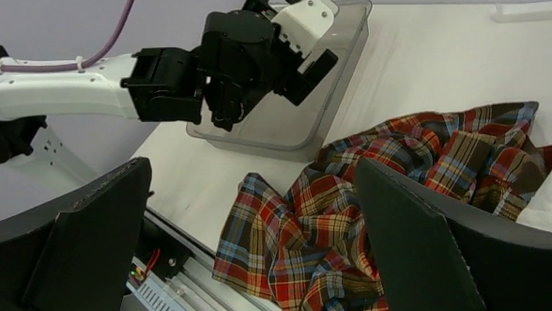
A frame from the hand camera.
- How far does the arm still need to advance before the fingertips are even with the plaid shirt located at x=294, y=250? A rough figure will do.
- 0.09 m
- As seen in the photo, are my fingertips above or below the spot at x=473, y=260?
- Above
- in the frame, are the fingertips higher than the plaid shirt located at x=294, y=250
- Yes
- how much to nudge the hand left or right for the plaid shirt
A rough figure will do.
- Right by 0.05 m
